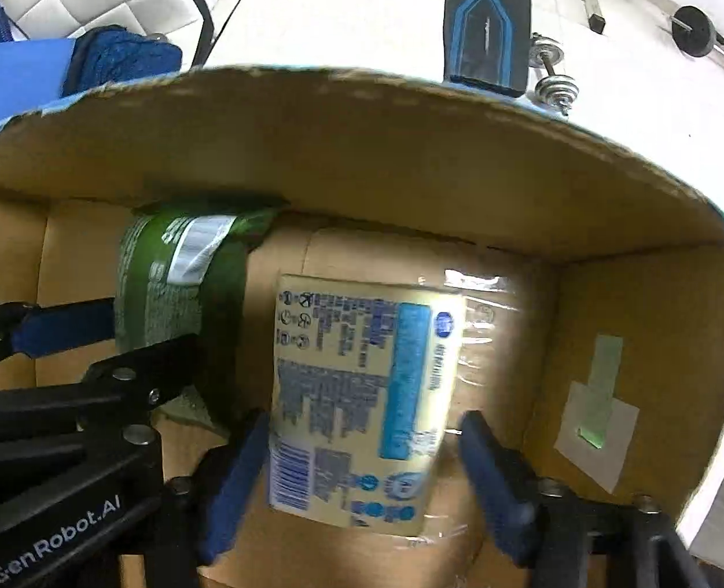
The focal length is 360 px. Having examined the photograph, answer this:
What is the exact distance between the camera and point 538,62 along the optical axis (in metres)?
0.686

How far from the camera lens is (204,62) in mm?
404

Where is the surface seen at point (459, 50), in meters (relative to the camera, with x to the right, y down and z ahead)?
(0.213, -0.548, 0.640)

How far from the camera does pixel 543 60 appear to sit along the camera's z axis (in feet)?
2.234

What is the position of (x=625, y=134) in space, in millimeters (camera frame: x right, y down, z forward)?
(729, -466, 723)

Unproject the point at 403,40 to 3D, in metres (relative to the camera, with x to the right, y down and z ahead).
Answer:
(0.053, -0.342, 0.389)

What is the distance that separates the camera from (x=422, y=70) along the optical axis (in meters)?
0.382

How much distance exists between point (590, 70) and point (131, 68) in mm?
1109

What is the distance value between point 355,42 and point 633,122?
0.872 meters

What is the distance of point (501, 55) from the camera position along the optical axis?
644 millimetres

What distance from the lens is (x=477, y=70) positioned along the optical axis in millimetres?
656

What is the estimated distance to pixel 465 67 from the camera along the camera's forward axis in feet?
2.141

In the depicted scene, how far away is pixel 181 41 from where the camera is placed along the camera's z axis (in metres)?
0.412

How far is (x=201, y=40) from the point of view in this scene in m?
0.412
